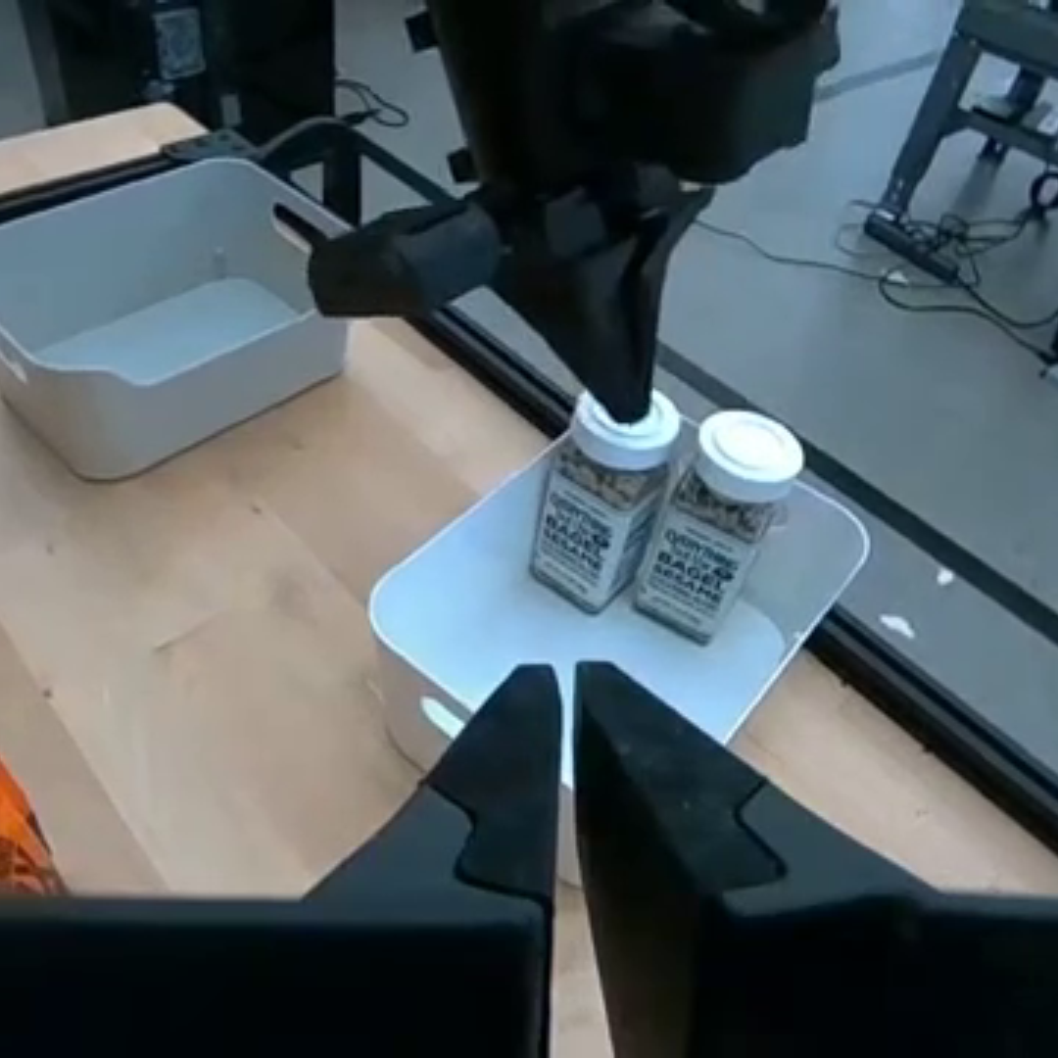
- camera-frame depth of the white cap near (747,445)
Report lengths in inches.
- It's about 15.6 in away.
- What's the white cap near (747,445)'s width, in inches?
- About 1.7 in across.
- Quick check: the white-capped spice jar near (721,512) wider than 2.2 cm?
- yes
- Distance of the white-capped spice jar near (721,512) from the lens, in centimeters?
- It's 40.5 cm away.
